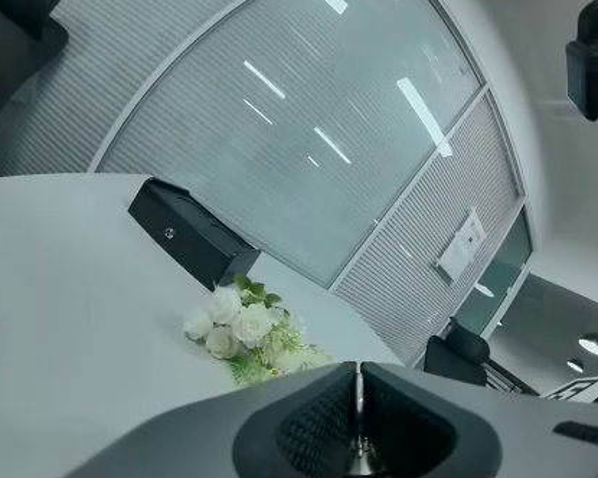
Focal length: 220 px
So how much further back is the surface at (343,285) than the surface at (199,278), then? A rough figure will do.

That's about 27 in.

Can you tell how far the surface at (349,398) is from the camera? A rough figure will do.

Looks like 3 in.

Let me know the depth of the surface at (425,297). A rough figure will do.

About 49 in from the camera.

